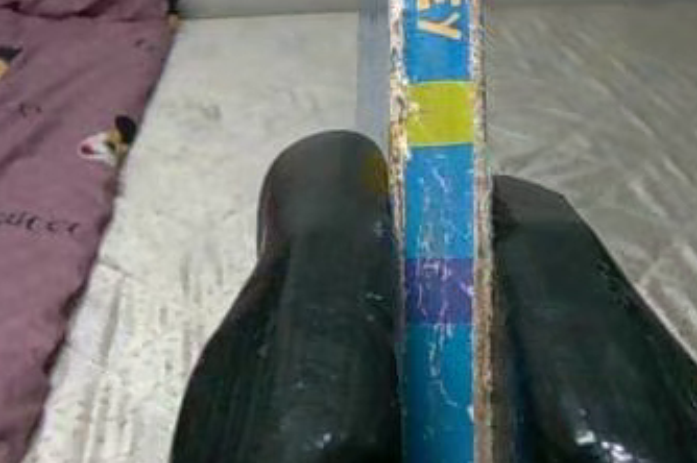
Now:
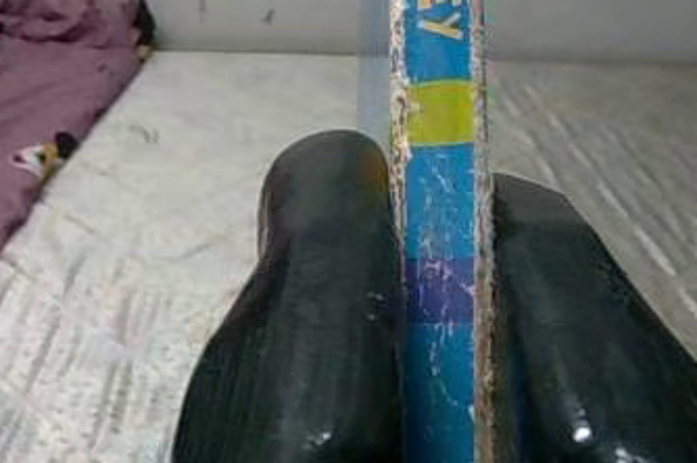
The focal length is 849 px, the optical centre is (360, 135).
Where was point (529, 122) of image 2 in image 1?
[594, 68]
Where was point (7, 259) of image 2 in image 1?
[107, 262]
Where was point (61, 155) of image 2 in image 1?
[126, 142]
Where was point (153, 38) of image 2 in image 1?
[179, 6]
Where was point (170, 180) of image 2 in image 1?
[251, 160]
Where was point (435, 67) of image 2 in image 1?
moved
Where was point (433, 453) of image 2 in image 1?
on the gripper
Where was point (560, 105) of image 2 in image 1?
[618, 48]
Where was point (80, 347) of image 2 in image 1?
hidden
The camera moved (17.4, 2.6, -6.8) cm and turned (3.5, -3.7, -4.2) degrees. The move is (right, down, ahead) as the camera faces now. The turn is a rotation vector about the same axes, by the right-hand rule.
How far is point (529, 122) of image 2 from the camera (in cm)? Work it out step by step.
In image 1: (594, 68)
Lens distortion: small
With the camera's turn undone = (594, 68) rotated by (-3.5, 3.7, 4.2) degrees = (656, 139)
Shift in x = 656 - 529 = 127 px
Pixels from centre = 656 - 360 = 296 px
Depth = (focal length × move right - pixels from centre × move ahead) / shift = (849 × 17.4 - 296 × (-6.8)) / 127 = (14772.6 - (-2012.8)) / 127 = 16785.4 / 127 = 132.2 cm
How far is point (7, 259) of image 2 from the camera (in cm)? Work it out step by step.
In image 1: (107, 262)
Lens distortion: small
With the camera's turn undone = (107, 262) rotated by (-3.5, 3.7, 4.2) degrees = (153, 296)
Shift in x = 153 - 7 = 146 px
Pixels from centre = 153 - 360 = -207 px
Depth = (focal length × move right - pixels from centre × move ahead) / shift = (849 × 17.4 - (-207) × (-6.8)) / 146 = (14772.6 - 1407.6) / 146 = 13365 / 146 = 91.5 cm
